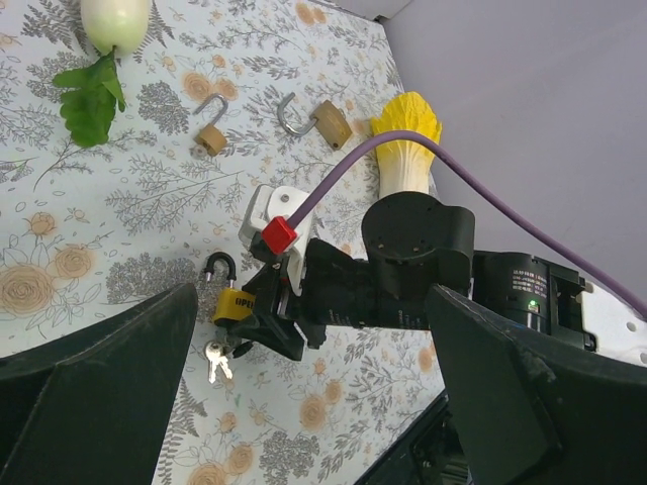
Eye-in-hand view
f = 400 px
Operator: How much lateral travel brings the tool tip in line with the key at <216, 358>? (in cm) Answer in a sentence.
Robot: Seen from the wrist camera, the key at <216, 358> is offset from the fingertips by 10.0cm left.
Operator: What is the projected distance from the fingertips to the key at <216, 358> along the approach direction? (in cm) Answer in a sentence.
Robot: Counting only the direction the gripper points, the key at <216, 358> is ahead of the jaw tips by 8.9cm.
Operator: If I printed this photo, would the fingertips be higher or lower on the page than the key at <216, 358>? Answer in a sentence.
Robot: In the photo, the fingertips appear higher than the key at <216, 358>.
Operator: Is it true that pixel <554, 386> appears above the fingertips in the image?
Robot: No.
